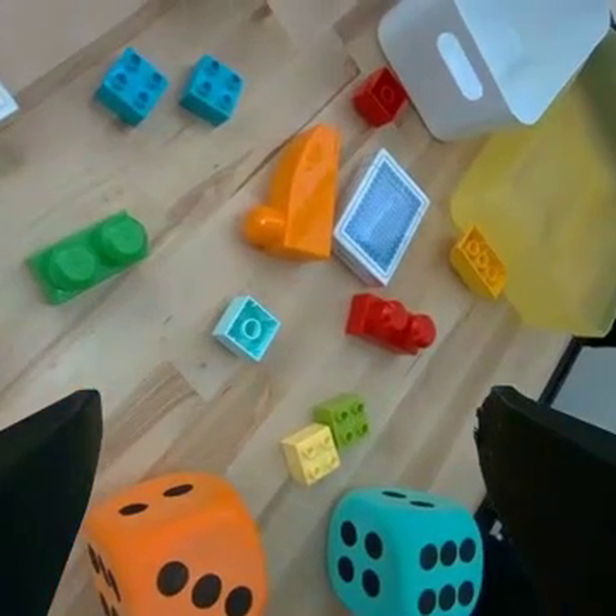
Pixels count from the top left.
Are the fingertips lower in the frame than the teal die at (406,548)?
nope

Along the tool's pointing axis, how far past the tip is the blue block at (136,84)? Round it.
27 cm

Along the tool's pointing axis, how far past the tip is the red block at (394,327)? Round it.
29 cm

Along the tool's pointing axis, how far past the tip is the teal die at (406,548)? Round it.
19 cm

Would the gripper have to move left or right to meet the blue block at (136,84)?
left

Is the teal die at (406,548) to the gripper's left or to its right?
right

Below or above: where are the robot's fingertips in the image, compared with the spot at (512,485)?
above

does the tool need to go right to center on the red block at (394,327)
yep

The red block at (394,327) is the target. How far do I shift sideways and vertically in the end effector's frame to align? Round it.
right 11 cm and down 10 cm

